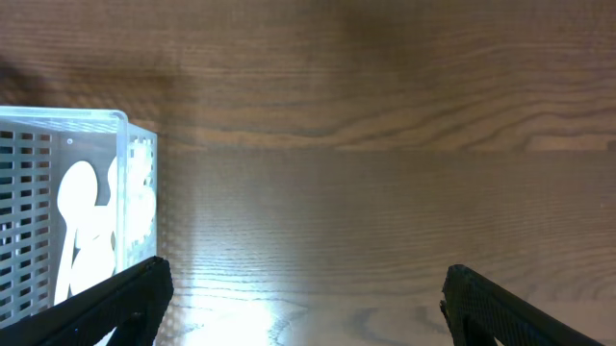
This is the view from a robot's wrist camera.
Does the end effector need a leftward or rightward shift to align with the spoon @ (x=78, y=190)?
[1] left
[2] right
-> 1
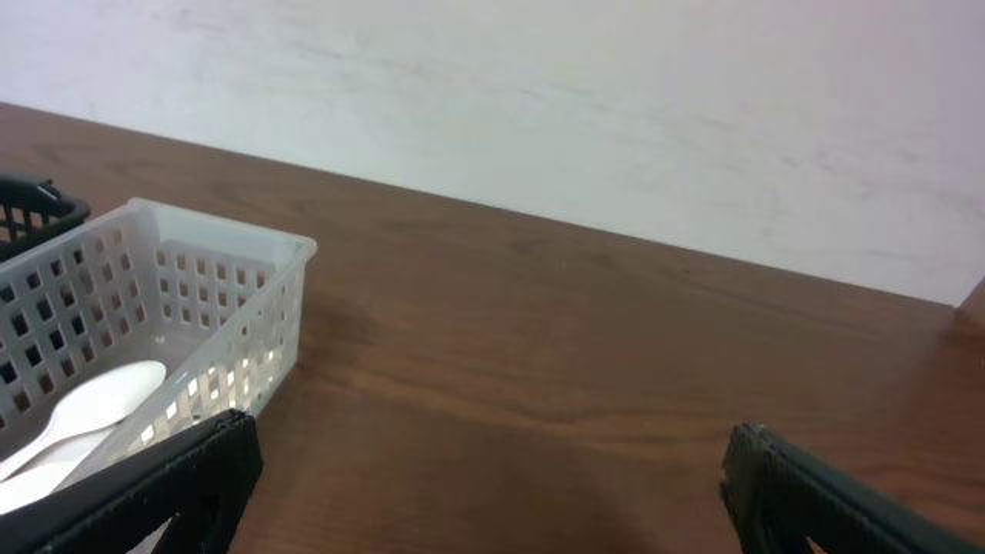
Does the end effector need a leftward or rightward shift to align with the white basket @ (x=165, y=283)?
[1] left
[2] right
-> 1
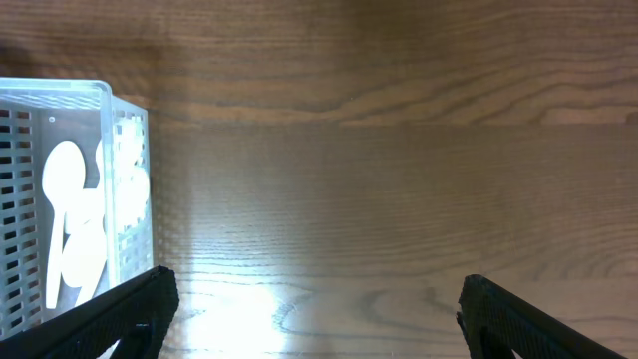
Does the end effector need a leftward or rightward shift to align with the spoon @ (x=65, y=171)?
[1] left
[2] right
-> 1
